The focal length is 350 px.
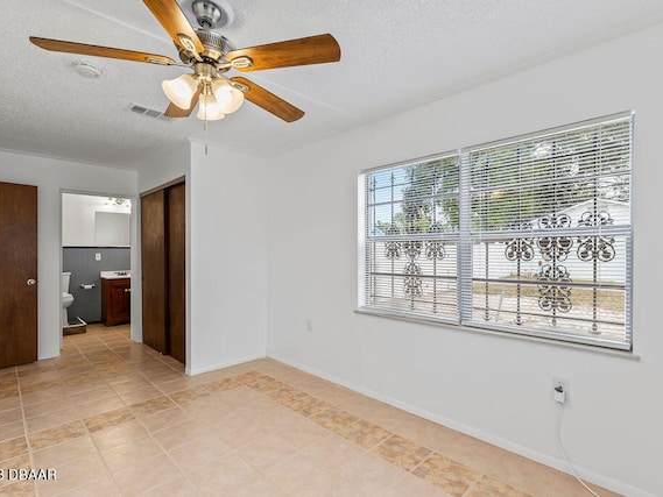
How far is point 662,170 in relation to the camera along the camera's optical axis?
1745mm

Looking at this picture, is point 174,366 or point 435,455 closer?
point 435,455

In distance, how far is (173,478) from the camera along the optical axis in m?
1.96

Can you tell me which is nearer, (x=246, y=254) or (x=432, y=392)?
(x=432, y=392)

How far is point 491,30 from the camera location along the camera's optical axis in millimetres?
1808

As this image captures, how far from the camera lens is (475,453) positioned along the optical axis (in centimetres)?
221

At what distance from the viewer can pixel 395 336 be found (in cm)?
290

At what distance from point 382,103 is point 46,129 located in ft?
9.99

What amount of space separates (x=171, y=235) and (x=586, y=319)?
12.8ft

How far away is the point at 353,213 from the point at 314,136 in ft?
2.94

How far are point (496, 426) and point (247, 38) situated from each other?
2772mm

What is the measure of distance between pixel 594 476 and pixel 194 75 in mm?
2904

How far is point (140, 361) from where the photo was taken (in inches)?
157

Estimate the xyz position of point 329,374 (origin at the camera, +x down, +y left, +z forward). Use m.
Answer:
(1.24, 0.02, 3.45)

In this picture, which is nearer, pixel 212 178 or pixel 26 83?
pixel 26 83

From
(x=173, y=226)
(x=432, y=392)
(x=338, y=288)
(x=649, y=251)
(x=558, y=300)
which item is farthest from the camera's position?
(x=173, y=226)

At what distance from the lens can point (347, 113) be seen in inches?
113

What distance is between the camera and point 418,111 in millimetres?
2734

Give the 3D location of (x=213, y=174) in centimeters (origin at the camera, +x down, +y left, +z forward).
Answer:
(-79, 126, 374)

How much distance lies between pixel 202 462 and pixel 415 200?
2349mm

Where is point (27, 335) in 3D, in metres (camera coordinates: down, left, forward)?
(0.97, 3.37, 3.87)

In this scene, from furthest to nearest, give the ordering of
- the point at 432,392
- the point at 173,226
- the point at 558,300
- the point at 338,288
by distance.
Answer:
the point at 173,226 > the point at 338,288 > the point at 432,392 > the point at 558,300

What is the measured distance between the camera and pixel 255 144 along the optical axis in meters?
3.72
